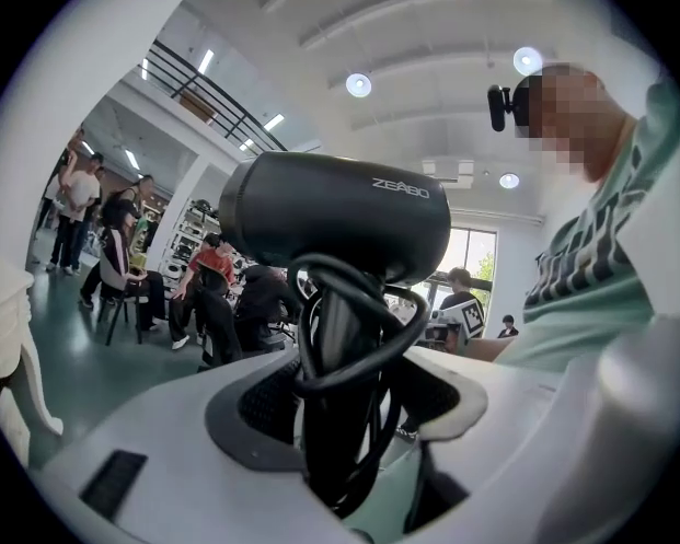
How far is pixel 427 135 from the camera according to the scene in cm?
340.4

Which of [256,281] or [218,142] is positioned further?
[218,142]

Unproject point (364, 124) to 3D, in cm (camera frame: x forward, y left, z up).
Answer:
(381.5, -68.0, 431.4)

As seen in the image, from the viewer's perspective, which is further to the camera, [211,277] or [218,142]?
[218,142]

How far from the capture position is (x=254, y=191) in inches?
3.26

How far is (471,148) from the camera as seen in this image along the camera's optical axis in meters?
3.02

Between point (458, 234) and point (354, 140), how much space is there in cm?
457.2

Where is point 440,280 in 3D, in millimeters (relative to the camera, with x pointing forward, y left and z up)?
(4704, -3154, -287)

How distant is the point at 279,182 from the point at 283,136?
6.54 m

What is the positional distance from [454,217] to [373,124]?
3.81 meters

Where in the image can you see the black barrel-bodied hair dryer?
(335, 213)

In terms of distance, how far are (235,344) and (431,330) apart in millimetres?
1126

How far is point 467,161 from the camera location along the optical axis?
3.14 m

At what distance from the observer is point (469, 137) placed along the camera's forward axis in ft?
9.28

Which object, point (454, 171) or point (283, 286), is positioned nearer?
point (283, 286)

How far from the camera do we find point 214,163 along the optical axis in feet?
6.61

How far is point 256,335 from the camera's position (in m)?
1.24

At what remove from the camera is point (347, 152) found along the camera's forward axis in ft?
15.68
